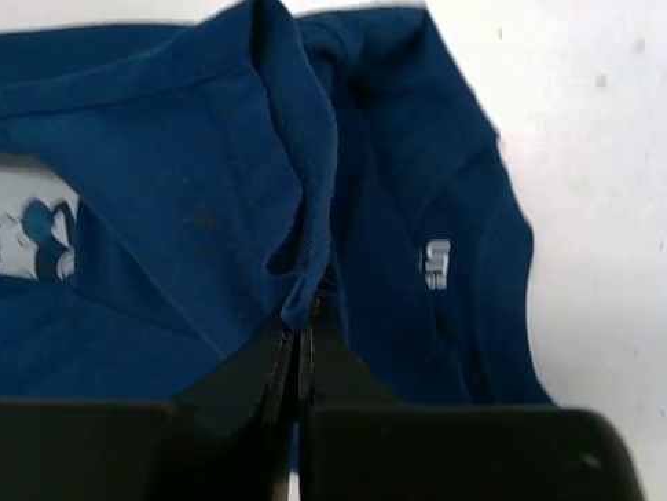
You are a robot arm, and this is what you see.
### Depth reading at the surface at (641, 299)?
~250 millimetres

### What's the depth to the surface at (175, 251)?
~203 millimetres

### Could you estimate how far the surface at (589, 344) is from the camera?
~255 millimetres

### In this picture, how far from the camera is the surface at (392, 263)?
~254 millimetres

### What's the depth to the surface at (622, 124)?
~245 millimetres

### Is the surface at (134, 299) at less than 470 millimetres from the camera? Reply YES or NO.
YES

